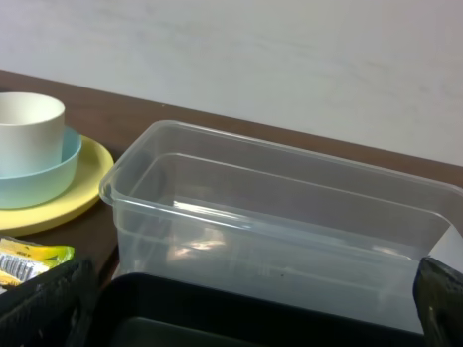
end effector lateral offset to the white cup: left: 20.4 cm
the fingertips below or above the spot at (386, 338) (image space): above
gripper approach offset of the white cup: 19.8 cm
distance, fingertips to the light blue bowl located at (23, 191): 28.9 cm
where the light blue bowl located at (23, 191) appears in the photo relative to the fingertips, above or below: above
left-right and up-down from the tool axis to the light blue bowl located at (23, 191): left: 21.1 cm; down: 7.2 cm
